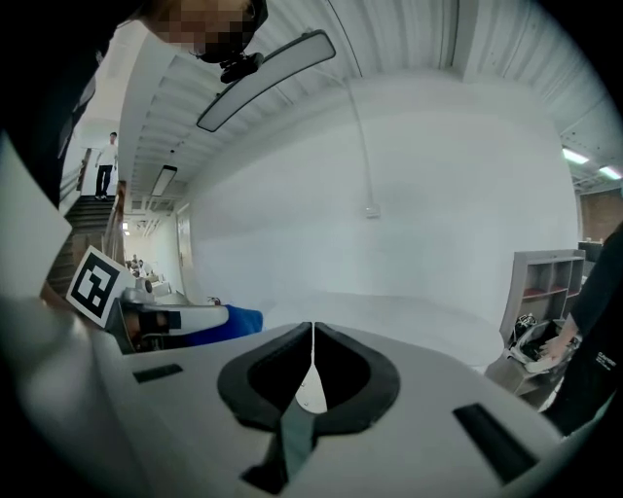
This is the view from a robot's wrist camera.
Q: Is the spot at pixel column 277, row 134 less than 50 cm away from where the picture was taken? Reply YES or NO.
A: NO
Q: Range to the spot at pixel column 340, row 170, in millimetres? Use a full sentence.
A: The z-distance from the camera to the spot at pixel column 340, row 170 is 991 mm.
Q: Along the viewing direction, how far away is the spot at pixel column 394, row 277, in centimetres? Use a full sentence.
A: The distance between the lens and the spot at pixel column 394, row 277 is 88.1 cm.
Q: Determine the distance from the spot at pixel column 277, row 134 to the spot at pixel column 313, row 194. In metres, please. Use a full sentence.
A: The segment joining the spot at pixel column 277, row 134 and the spot at pixel column 313, row 194 has a length of 0.804 m.
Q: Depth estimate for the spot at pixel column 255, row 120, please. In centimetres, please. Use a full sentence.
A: Seen from the camera, the spot at pixel column 255, row 120 lies at a depth of 130.7 cm.
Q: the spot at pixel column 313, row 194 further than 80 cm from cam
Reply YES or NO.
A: YES
